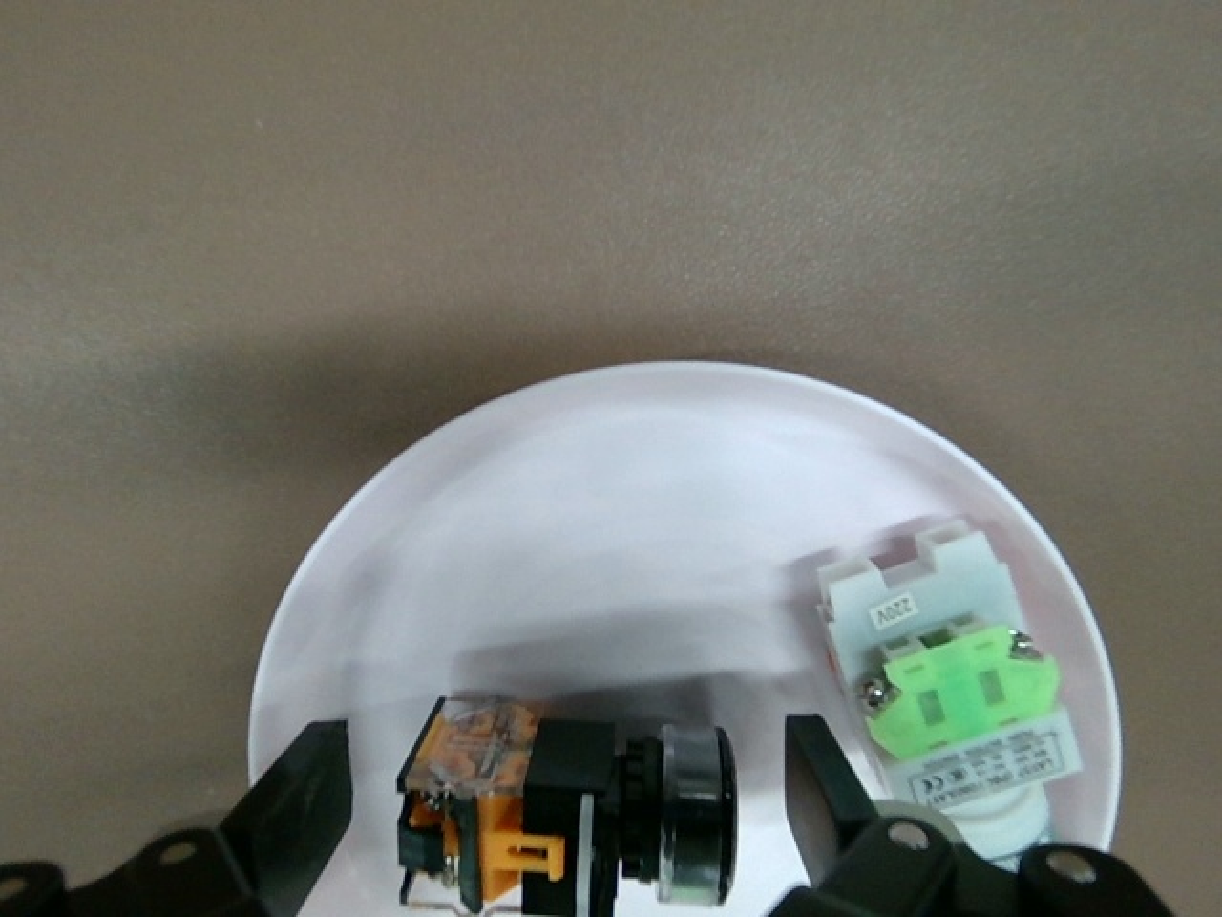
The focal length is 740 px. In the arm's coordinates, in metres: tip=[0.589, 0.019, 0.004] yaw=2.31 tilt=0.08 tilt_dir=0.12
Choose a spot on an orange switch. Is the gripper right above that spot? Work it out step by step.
Orange switch: at (554, 810)
Spot straight below the gripper: (566, 730)
Gap right in the image ≈ 0.000 m
Gap up in the image ≈ -0.003 m
Image right, in the arm's axes = (cos(yaw), sin(yaw)) = (cos(2.31), sin(2.31)) = (-0.674, 0.739)
Image up, in the arm's axes = (-sin(yaw), cos(yaw)) = (-0.739, -0.674)
Move = gap right × image right + gap up × image up = 0.000 × (-0.674, 0.739) + (-0.003) × (-0.739, -0.674) = (0.002, 0.002) m
New position = tip + move = (0.589, 0.019) + (0.002, 0.002) = (0.591, 0.021) m
Distance to move = √(0.002² + 0.002²) = 0.003 m
Lined up (within 0.02 m)? 0.003 < 0.02, so yes
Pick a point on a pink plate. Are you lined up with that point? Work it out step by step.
Pink plate: at (631, 478)
Spot straight below the gripper: (566, 730)
Gap right in the image ≈ 0.014 m
Gap up in the image ≈ 0.056 m
Image right, in the arm's axes = (cos(yaw), sin(yaw)) = (cos(2.31), sin(2.31)) = (-0.674, 0.739)
Image up, in the arm's axes = (-sin(yaw), cos(yaw)) = (-0.739, -0.674)
Move = gap right × image right + gap up × image up = 0.014 × (-0.674, 0.739) + 0.056 × (-0.739, -0.674) = (-0.051, -0.027) m
New position = tip + move = (0.589, 0.019) + (-0.051, -0.027) = (0.538, -0.008) m
Distance to move = √((-0.051)² + (-0.027)²) = 0.058 m
Lined up (within 0.02 m)? 0.058 ≥ 0.02, so no
